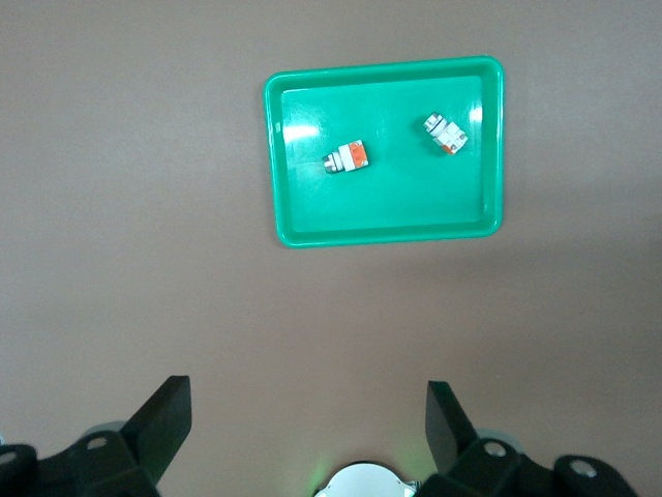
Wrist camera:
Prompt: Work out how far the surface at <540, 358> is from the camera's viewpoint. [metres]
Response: Around 0.661 meters.

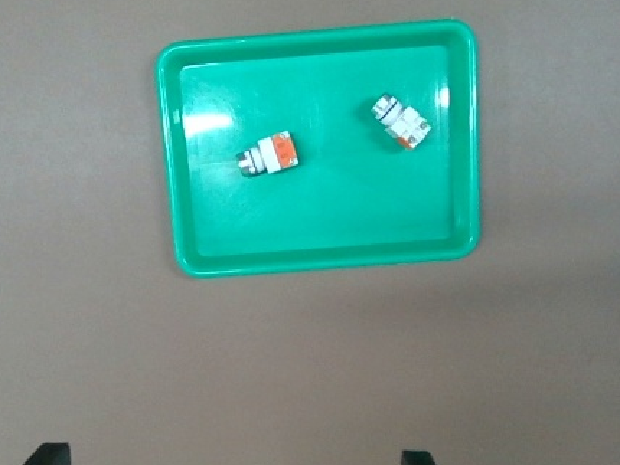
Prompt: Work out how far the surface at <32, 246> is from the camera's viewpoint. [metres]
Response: Around 0.622 meters.

